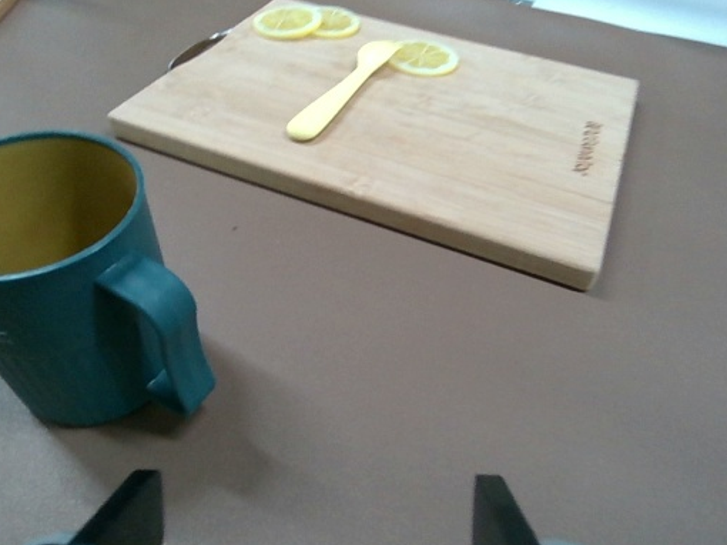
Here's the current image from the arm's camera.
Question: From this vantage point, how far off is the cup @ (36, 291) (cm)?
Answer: 17.1 cm

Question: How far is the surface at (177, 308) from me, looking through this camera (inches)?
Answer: 7.3 in

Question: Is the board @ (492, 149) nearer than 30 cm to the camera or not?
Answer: no

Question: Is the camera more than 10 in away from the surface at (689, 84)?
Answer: yes

